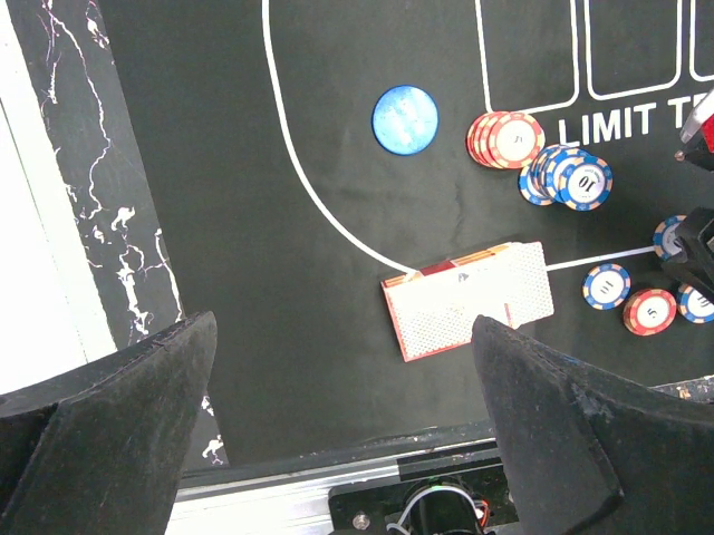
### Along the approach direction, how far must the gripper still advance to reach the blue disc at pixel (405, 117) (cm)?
Roughly 21.1 cm.

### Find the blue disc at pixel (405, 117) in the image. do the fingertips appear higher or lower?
In the image, the fingertips appear lower than the blue disc at pixel (405, 117).

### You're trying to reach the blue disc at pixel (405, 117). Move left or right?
Right for the blue disc at pixel (405, 117).

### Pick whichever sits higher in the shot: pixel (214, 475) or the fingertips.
In the shot, the fingertips appear higher than pixel (214, 475).

